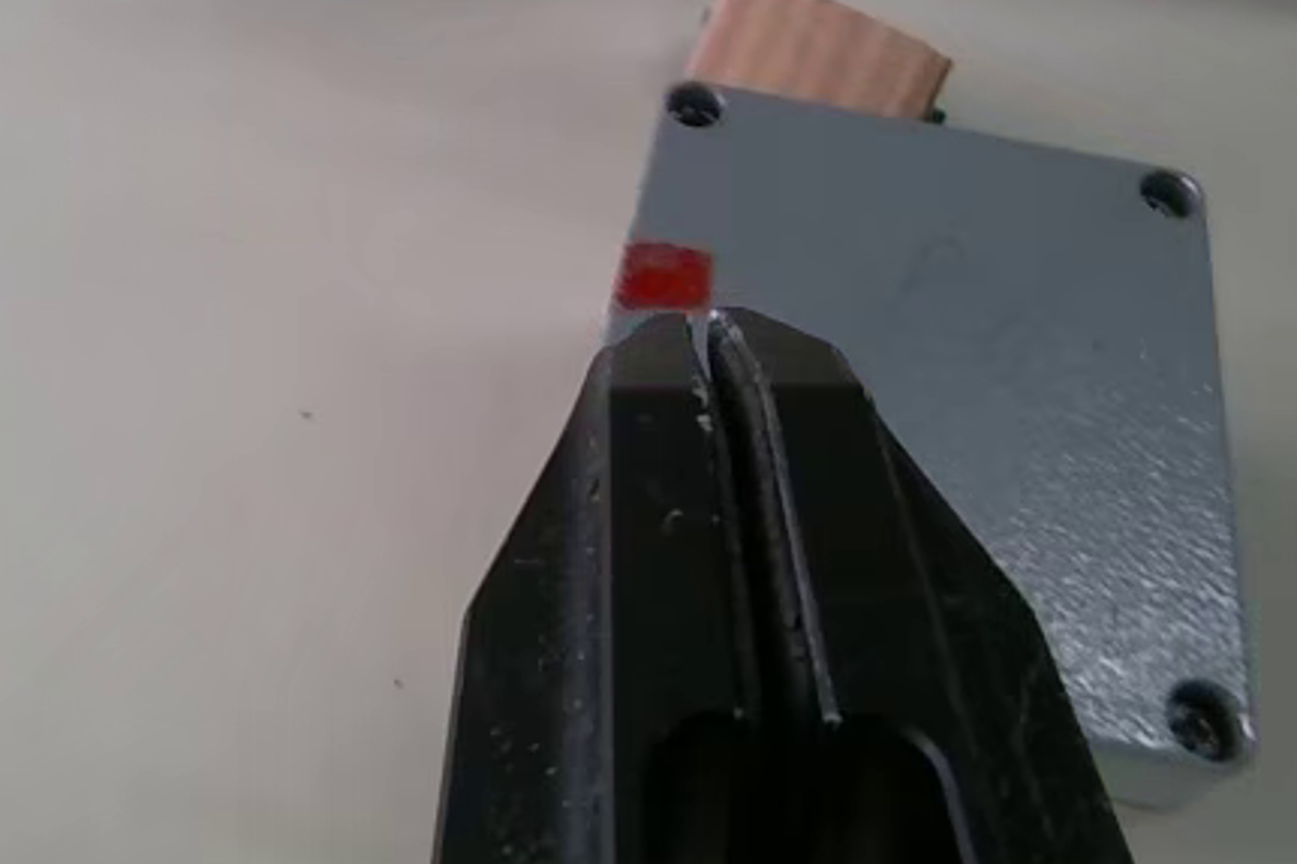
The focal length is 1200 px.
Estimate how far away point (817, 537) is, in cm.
6.4
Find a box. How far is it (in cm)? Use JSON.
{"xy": [946, 413], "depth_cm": 13.9}
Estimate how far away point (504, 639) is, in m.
0.06
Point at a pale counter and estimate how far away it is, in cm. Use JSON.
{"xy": [13, 323], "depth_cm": 20.4}
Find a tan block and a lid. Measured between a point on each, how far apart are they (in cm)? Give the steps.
Tan block: at (832, 46), depth: about 21.7 cm
Lid: at (991, 329), depth: about 14.6 cm
Difference across the image: about 4.7 cm
Depth difference = 21.7 - 14.6 = 7.1 cm
Distance = sqrt(difference across the image^2 + depth difference^2) = sqrt(4.7^2 + 7.1^2) = 8.5 cm
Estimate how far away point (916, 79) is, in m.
0.21
